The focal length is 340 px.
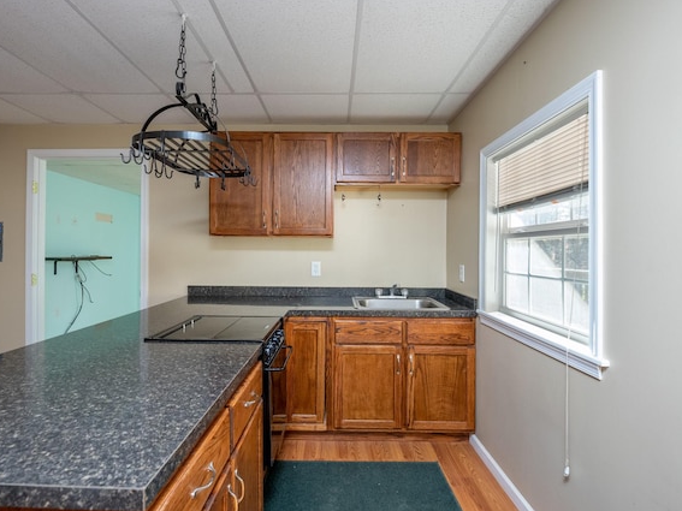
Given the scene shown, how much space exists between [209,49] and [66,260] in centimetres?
344

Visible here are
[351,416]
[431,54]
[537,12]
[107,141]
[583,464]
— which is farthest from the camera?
[107,141]

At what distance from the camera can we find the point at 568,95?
55.3 inches

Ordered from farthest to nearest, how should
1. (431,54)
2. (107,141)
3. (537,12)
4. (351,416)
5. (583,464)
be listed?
(107,141) > (351,416) > (431,54) > (537,12) > (583,464)

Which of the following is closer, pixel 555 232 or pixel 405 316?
pixel 555 232

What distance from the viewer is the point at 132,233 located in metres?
5.51

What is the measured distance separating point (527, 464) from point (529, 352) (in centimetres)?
55

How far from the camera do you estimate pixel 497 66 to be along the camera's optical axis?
6.58 ft

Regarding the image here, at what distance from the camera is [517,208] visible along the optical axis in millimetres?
1940

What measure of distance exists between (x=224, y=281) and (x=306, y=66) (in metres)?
1.79

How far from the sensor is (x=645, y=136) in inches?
42.3

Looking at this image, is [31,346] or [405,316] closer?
[31,346]

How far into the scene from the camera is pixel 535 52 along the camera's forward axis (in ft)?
5.44

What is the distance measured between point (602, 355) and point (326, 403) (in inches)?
65.1

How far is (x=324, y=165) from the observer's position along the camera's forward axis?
8.59 ft

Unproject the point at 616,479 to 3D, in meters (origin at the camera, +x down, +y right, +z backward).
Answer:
(0.75, 0.92, -1.16)

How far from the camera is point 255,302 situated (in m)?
2.61

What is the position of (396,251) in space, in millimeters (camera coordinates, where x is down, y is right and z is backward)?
(-27, 466, -2940)

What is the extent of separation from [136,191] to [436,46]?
5.00 m

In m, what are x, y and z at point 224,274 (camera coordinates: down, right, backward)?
(0.17, -1.01, -2.90)

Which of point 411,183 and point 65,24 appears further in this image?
point 411,183

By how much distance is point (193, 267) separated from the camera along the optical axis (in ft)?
9.48

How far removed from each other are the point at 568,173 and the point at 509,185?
0.53m
